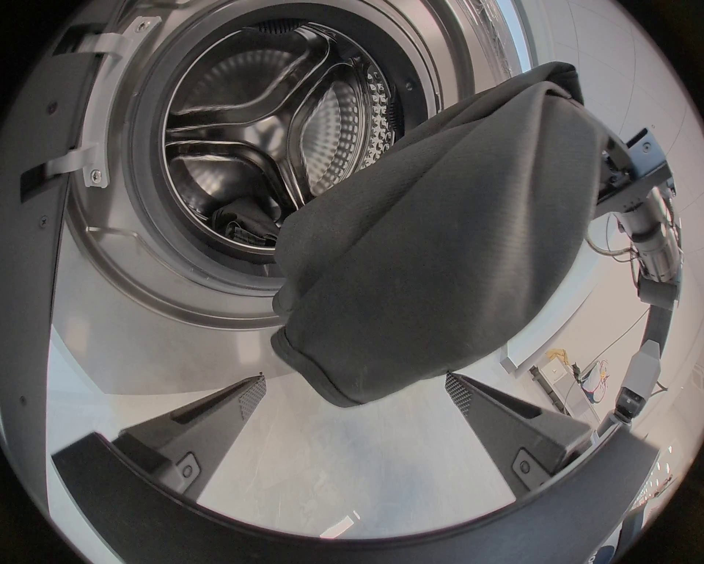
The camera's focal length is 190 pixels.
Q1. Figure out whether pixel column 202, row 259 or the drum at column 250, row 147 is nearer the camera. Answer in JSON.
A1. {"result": "pixel column 202, row 259"}

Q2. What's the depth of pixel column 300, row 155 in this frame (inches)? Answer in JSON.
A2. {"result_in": 15.1}

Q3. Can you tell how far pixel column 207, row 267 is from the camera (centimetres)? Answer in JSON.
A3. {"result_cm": 16.6}

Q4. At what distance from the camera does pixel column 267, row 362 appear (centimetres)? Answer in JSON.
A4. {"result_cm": 34.8}

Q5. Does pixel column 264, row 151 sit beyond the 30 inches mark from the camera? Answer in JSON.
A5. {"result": false}

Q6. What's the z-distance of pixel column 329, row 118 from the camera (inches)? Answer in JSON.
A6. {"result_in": 14.3}

